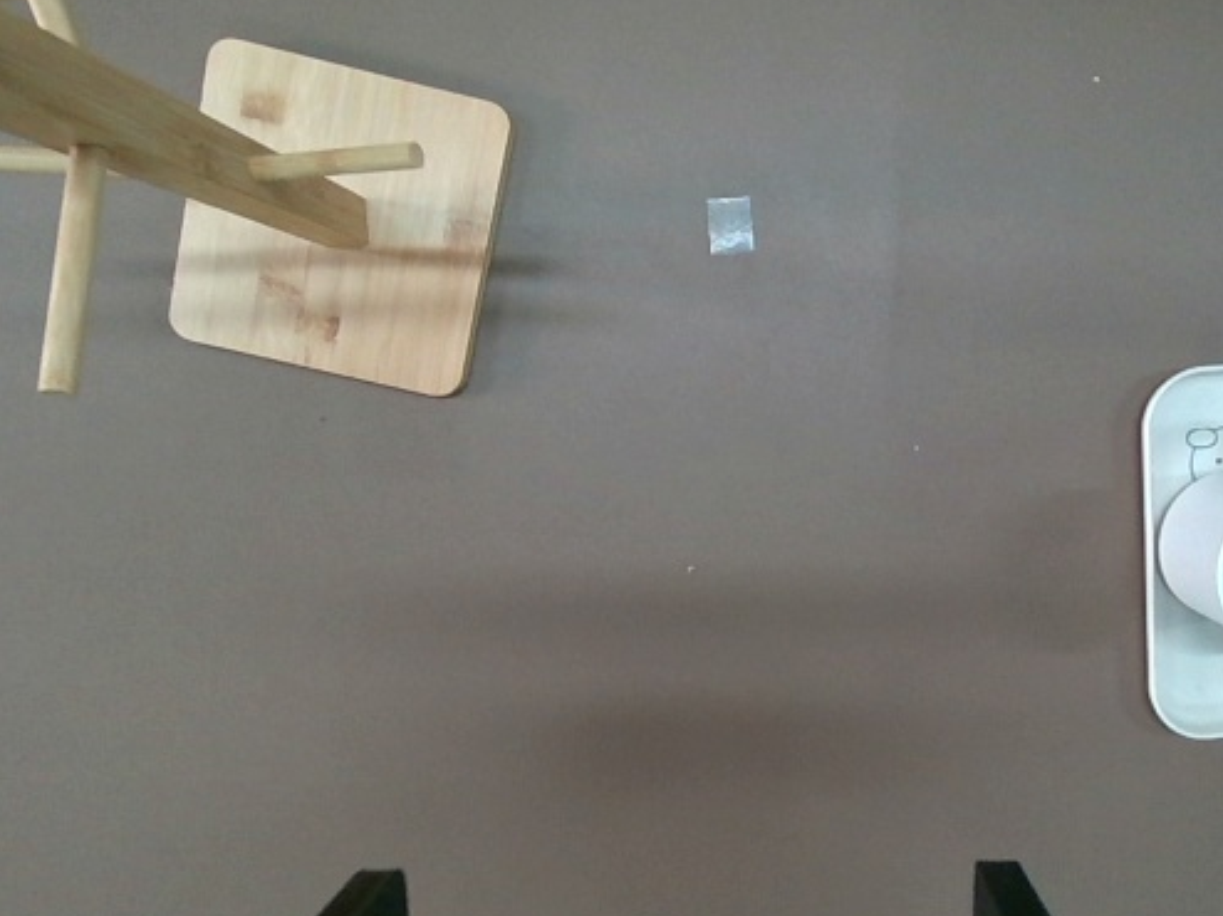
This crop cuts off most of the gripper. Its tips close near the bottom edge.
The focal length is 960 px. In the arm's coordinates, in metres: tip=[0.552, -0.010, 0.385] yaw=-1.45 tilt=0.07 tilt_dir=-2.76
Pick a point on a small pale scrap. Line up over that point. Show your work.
Small pale scrap: pixel (731, 229)
Spot straight below the gripper: (728, 531)
Error right in the picture: about 0.006 m
Error up in the picture: about 0.168 m
Picture right, in the arm's axes = (cos(yaw), sin(yaw)) = (cos(-1.45), sin(-1.45)) = (0.121, -0.993)
Picture up, in the arm's axes = (-sin(yaw), cos(yaw)) = (0.993, 0.121)
Move = error right * picture right + error up * picture up = 0.006 * (0.121, -0.993) + 0.168 * (0.993, 0.121) = (0.168, 0.014) m
Target = tip + move = (0.552, -0.010) + (0.168, 0.014) = (0.720, 0.004) m
Length of the move = sqrt(0.168^2 + 0.014^2) = 0.169 m
Lined up before moving (within 0.02 m)? 0.169 >= 0.02, so no
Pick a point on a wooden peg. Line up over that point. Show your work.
Wooden peg: pixel (87, 162)
Spot straight below the gripper: (728, 531)
Error right in the picture: about -0.182 m
Error up in the picture: about 0.155 m
Picture right, in the arm's axes = (cos(yaw), sin(yaw)) = (cos(-1.45), sin(-1.45)) = (0.121, -0.993)
Picture up, in the arm's axes = (-sin(yaw), cos(yaw)) = (0.993, 0.121)
Move = error right * picture right + error up * picture up = -0.182 * (0.121, -0.993) + 0.155 * (0.993, 0.121) = (0.132, 0.199) m
Target = tip + move = (0.552, -0.010) + (0.132, 0.199) = (0.684, 0.189) m
Length of the move = sqrt(0.132^2 + 0.199^2) = 0.239 m
Lined up before moving (within 0.02 m)? 0.239 >= 0.02, so no
